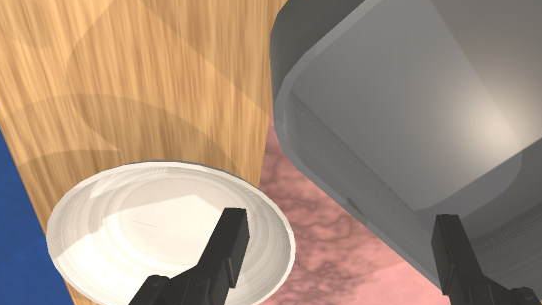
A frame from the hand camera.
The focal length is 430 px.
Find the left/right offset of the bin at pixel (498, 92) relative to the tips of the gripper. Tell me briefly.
About 9.0 cm right.
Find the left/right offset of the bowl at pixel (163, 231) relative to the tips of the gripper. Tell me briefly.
About 11.8 cm left.
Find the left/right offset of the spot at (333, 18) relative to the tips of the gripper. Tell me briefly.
About 0.4 cm left.
